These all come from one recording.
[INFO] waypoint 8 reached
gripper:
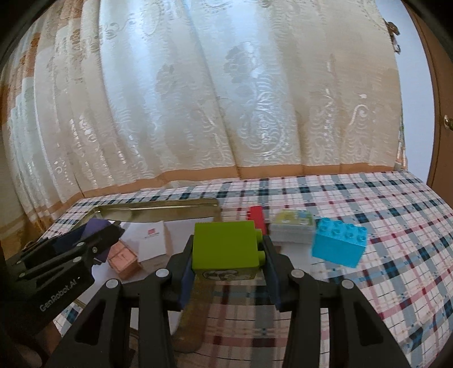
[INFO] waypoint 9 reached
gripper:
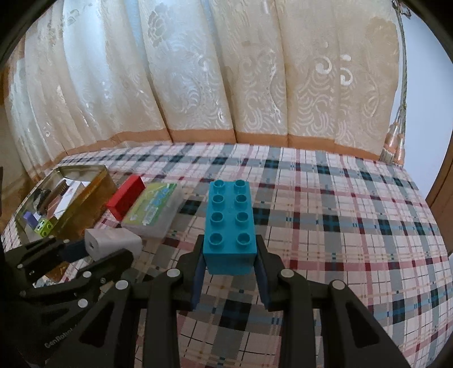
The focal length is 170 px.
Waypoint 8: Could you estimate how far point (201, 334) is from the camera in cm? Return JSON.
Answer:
{"result_cm": 12.5}
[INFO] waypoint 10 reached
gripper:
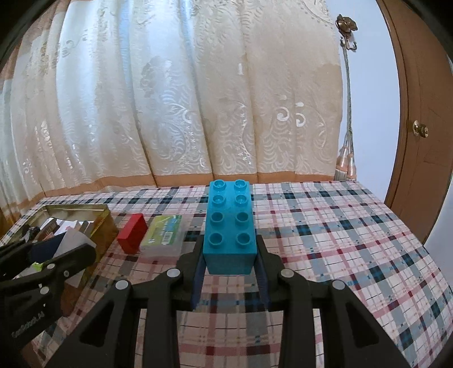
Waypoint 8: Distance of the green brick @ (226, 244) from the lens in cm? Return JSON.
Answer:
{"result_cm": 9.8}
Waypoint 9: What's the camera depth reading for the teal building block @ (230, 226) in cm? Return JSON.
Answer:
{"result_cm": 10.7}
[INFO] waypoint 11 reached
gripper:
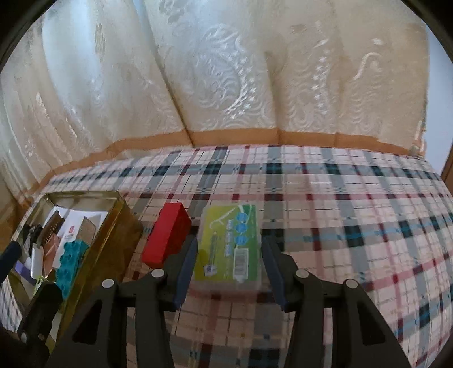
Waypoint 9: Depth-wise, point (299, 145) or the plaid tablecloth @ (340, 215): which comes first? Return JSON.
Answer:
{"result": "plaid tablecloth @ (340, 215)"}
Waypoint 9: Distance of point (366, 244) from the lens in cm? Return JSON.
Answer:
{"result_cm": 14.1}
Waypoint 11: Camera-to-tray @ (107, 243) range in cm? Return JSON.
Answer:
{"result_cm": 12.3}
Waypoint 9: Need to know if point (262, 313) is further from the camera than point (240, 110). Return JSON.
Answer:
{"result": false}
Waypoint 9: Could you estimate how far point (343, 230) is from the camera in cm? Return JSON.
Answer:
{"result_cm": 16.1}
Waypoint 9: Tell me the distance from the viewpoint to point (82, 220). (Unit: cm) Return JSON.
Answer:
{"result_cm": 17.7}
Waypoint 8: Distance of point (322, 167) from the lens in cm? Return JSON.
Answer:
{"result_cm": 35.9}
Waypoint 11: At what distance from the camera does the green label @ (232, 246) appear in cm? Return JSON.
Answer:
{"result_cm": 12.3}
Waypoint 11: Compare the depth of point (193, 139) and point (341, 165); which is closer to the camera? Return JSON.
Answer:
{"result": "point (341, 165)"}
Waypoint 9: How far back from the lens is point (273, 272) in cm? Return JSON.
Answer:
{"result_cm": 8.0}
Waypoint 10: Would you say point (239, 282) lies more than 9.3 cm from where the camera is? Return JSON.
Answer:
{"result": true}
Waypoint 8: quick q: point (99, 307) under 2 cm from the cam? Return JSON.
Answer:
{"result": false}
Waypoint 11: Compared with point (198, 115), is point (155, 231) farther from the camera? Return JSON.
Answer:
{"result": false}
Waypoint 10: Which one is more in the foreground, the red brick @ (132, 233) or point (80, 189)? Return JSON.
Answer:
{"result": "red brick @ (132, 233)"}
